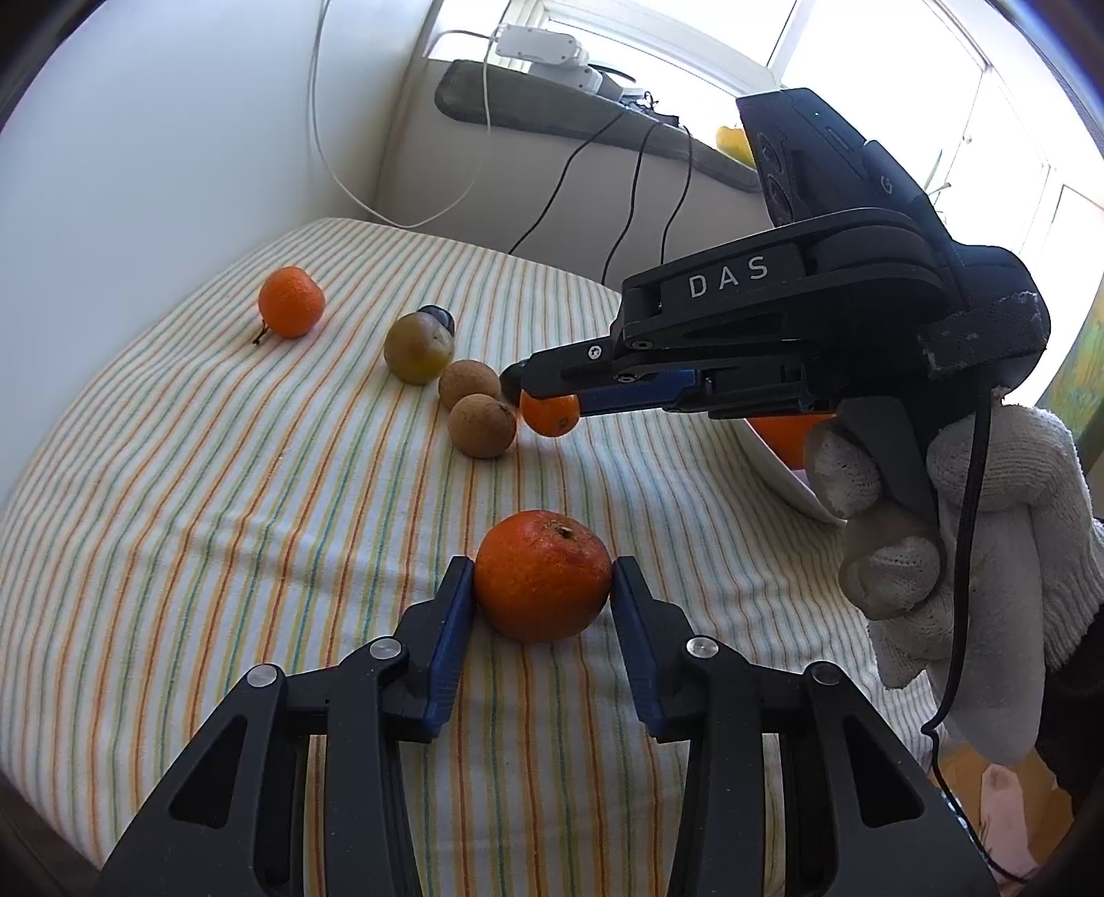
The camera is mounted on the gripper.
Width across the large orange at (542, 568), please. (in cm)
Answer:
roughly 3.7 cm
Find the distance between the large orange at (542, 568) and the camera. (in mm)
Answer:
roughly 104 mm
